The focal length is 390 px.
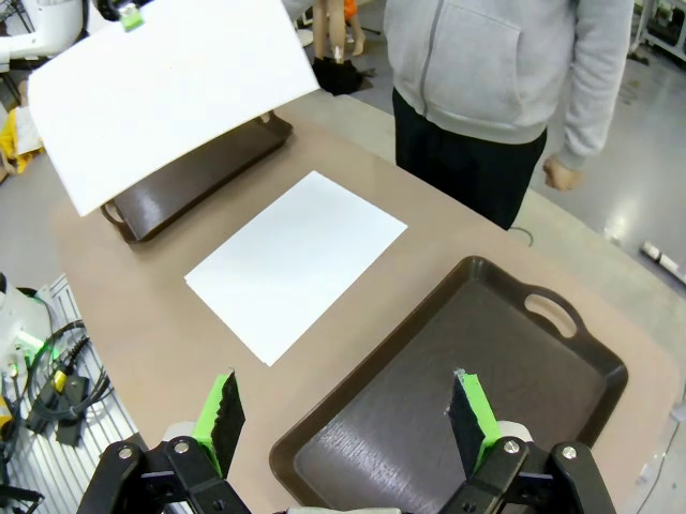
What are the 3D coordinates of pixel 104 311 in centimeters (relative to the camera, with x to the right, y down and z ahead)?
(-41.5, 7.3, 57.3)

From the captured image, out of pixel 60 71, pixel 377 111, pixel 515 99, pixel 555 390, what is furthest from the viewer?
pixel 377 111

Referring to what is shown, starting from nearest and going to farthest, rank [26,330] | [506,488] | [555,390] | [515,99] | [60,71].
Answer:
[506,488] < [60,71] < [555,390] < [515,99] < [26,330]

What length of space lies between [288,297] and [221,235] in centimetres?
18.1

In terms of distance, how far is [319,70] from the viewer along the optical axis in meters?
2.366

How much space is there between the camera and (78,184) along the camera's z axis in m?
0.325

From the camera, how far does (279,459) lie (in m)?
0.406

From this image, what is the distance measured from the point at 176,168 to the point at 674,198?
8.294ft

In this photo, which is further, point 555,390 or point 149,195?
point 149,195

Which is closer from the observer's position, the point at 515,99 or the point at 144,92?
the point at 144,92

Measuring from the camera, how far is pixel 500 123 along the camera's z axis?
599 millimetres

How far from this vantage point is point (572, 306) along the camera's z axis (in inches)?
18.04

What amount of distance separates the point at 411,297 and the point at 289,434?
0.243m

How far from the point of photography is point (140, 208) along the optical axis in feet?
2.259

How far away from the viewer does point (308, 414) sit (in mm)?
429

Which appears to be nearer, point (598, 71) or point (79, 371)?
point (598, 71)

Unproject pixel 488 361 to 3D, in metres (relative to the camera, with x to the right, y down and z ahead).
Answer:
(0.180, 0.118, 0.461)

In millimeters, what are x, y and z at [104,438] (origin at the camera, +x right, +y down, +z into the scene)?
(-464, 325, 589)

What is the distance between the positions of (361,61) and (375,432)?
2880 mm

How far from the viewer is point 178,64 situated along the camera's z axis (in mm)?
333

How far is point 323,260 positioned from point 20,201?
3.253m

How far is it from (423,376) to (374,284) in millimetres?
151

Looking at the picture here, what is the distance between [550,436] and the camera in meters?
0.394
